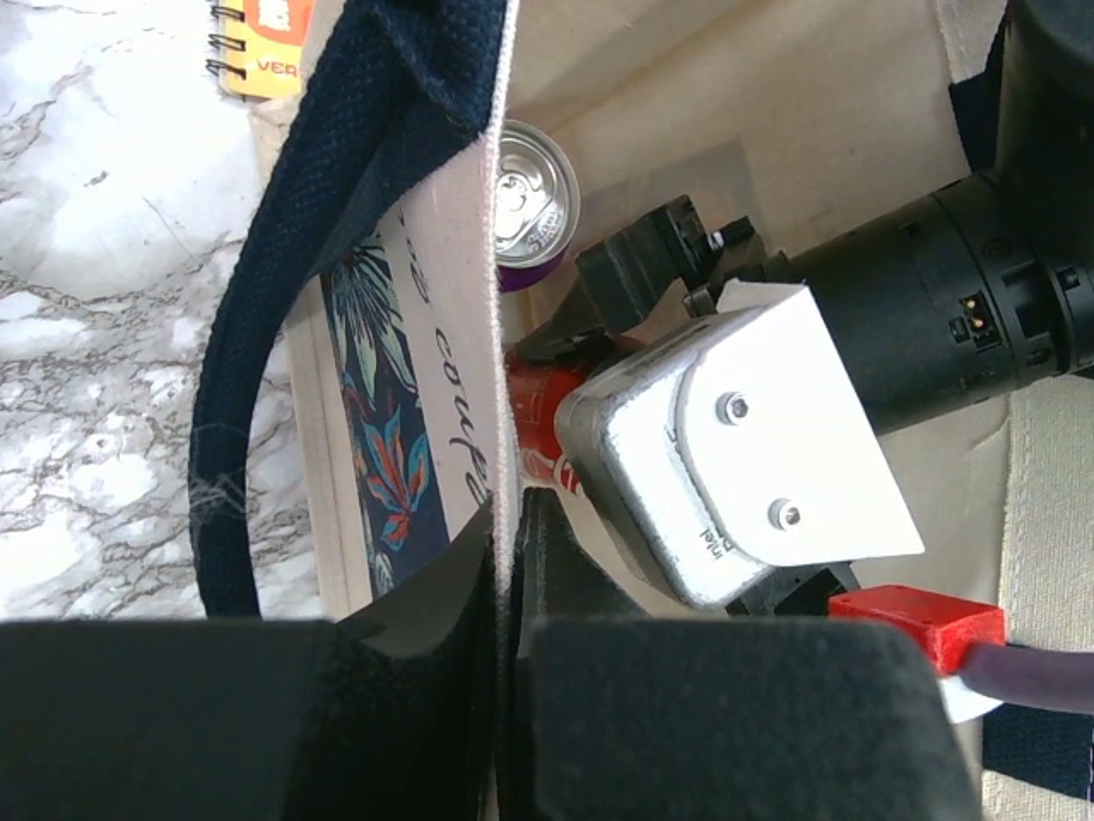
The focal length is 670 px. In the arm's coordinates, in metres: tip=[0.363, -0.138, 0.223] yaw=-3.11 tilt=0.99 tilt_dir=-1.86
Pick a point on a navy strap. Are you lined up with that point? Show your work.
Navy strap: at (428, 47)
Going straight down, the gripper lands at: (520, 502)
Error right in the image ≈ -0.035 m
Error up in the image ≈ 0.067 m
Image right, in the arm's axes = (cos(yaw), sin(yaw)) = (cos(-3.11), sin(-3.11)) = (-1.000, -0.032)
Image up, in the arm's axes = (-sin(yaw), cos(yaw)) = (0.032, -1.000)
Move = error right × image right + error up × image up = -0.035 × (-1.000, -0.032) + 0.067 × (0.032, -1.000) = (0.037, -0.066) m
Goal = tip + move = (0.363, -0.138) + (0.037, -0.066) = (0.400, -0.204) m
Distance to move = √(0.037² + (-0.066)²) = 0.076 m
Lined up (within 0.02 m)? 0.076 ≥ 0.02, so no
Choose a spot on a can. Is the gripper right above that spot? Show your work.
Can: at (537, 204)
Going straight down, the gripper lands at: (520, 502)
Error right in the image ≈ 0.044 m
Error up in the image ≈ 0.103 m
Image right, in the arm's axes = (cos(yaw), sin(yaw)) = (cos(-3.11), sin(-3.11)) = (-1.000, -0.032)
Image up, in the arm's axes = (-sin(yaw), cos(yaw)) = (0.032, -1.000)
Move = error right × image right + error up × image up = 0.044 × (-1.000, -0.032) + 0.103 × (0.032, -1.000) = (-0.041, -0.104) m
Goal = tip + move = (0.363, -0.138) + (-0.041, -0.104) = (0.322, -0.242) m
Distance to move = √((-0.041)² + (-0.104)²) = 0.112 m
Lined up (within 0.02 m)? 0.112 ≥ 0.02, so no
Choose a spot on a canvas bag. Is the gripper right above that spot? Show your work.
Canvas bag: at (799, 115)
Going straight down, the gripper lands at: (520, 502)
Error right in the image ≈ 0.111 m
Error up in the image ≈ 0.123 m
Image right, in the arm's axes = (cos(yaw), sin(yaw)) = (cos(-3.11), sin(-3.11)) = (-1.000, -0.032)
Image up, in the arm's axes = (-sin(yaw), cos(yaw)) = (0.032, -1.000)
Move = error right × image right + error up × image up = 0.111 × (-1.000, -0.032) + 0.123 × (0.032, -1.000) = (-0.107, -0.127) m
Goal = tip + move = (0.363, -0.138) + (-0.107, -0.127) = (0.256, -0.265) m
Distance to move = √((-0.107)² + (-0.127)²) = 0.166 m
Lined up (within 0.02 m)? 0.166 ≥ 0.02, so no
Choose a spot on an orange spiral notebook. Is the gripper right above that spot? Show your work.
Orange spiral notebook: at (257, 38)
Going straight down, the gripper lands at: (520, 502)
Error right in the image ≈ -0.050 m
Error up in the image ≈ 0.199 m
Image right, in the arm's axes = (cos(yaw), sin(yaw)) = (cos(-3.11), sin(-3.11)) = (-1.000, -0.032)
Image up, in the arm's axes = (-sin(yaw), cos(yaw)) = (0.032, -1.000)
Move = error right × image right + error up × image up = -0.050 × (-1.000, -0.032) + 0.199 × (0.032, -1.000) = (0.056, -0.197) m
Goal = tip + move = (0.363, -0.138) + (0.056, -0.197) = (0.419, -0.335) m
Distance to move = √(0.056² + (-0.197)²) = 0.205 m
Lined up (within 0.02 m)? 0.205 ≥ 0.02, so no
